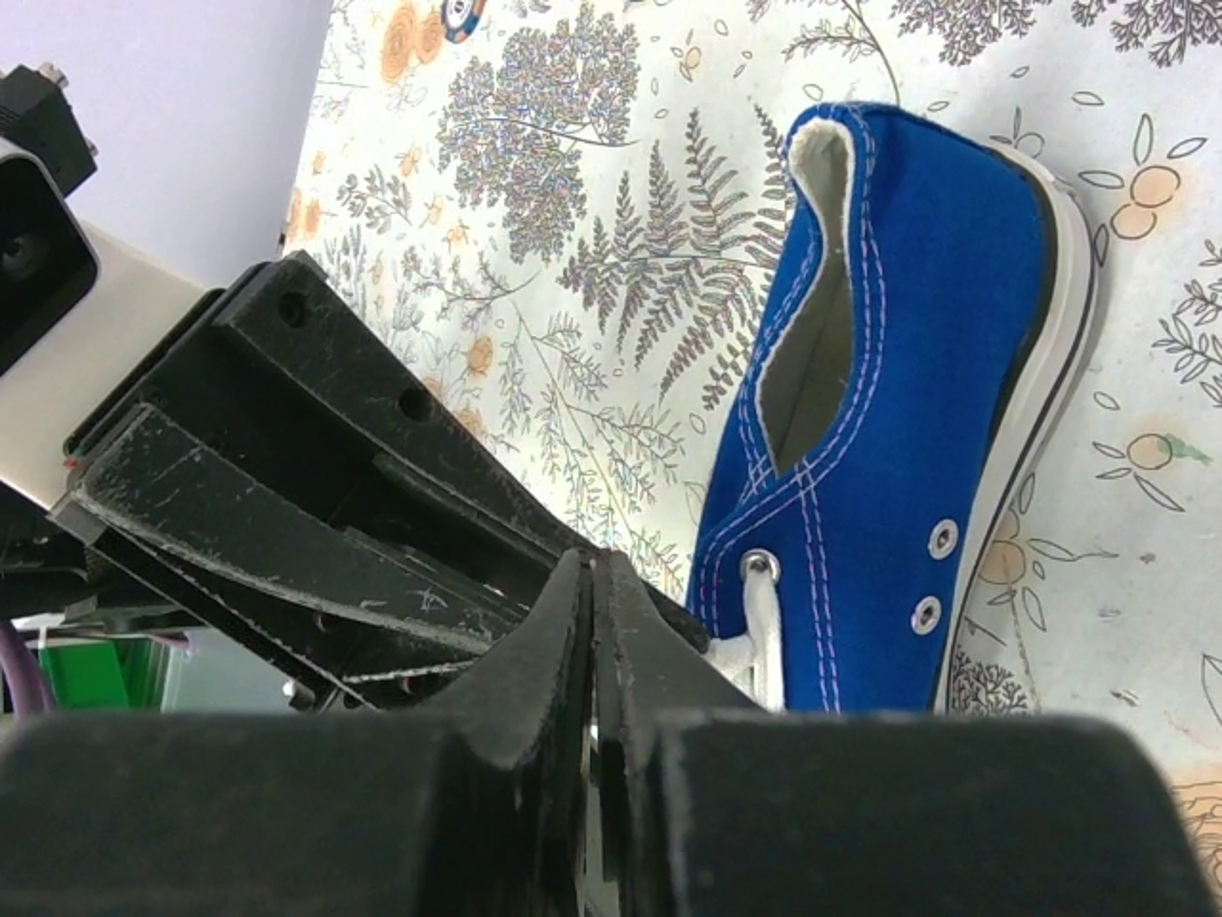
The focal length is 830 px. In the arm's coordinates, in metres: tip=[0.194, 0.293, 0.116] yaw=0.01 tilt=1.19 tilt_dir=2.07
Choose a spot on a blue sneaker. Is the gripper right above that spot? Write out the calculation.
Blue sneaker: at (921, 342)
Where the gripper would land: (766, 563)
Error right in the image: about 0.033 m
Error up in the image: about 0.044 m
Image right, in the arm's axes = (cos(yaw), sin(yaw)) = (cos(0.01), sin(0.01)) = (1.000, 0.010)
Image up, in the arm's axes = (-sin(yaw), cos(yaw)) = (-0.010, 1.000)
Move = error right * image right + error up * image up = 0.033 * (1.000, 0.010) + 0.044 * (-0.010, 1.000) = (0.033, 0.044) m
Goal = tip + move = (0.194, 0.293) + (0.033, 0.044) = (0.227, 0.337) m
Distance to move = sqrt(0.033^2 + 0.044^2) = 0.055 m
Lined up (within 0.02 m)? 0.055 >= 0.02, so no
